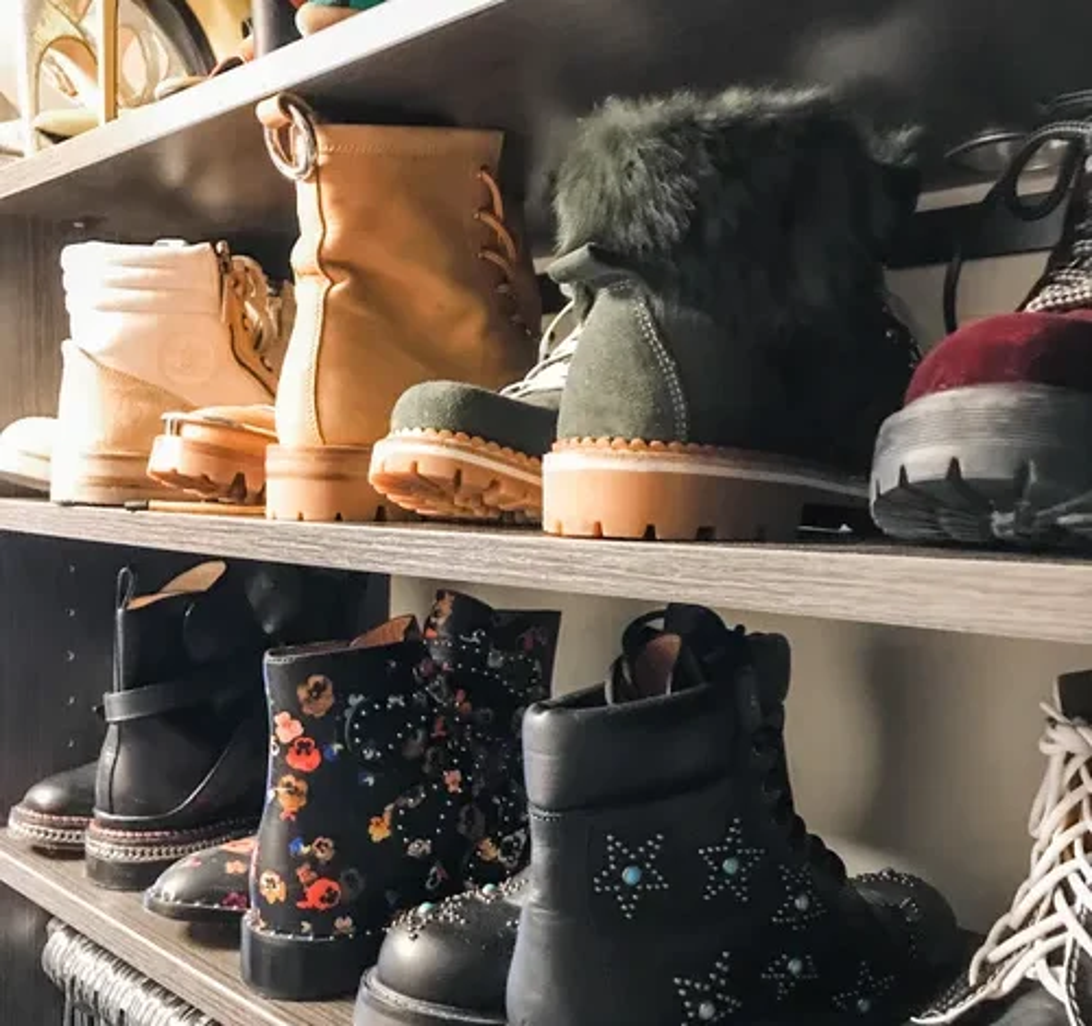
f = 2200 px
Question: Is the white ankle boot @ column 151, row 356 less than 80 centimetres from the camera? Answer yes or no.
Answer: No.

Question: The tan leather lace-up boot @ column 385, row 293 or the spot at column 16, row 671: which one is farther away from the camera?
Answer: The spot at column 16, row 671.

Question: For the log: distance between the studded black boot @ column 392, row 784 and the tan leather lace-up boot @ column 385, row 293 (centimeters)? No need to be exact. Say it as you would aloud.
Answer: Twenty-five centimetres.

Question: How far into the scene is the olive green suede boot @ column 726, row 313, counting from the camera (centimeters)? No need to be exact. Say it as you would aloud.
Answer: Ninety-four centimetres.

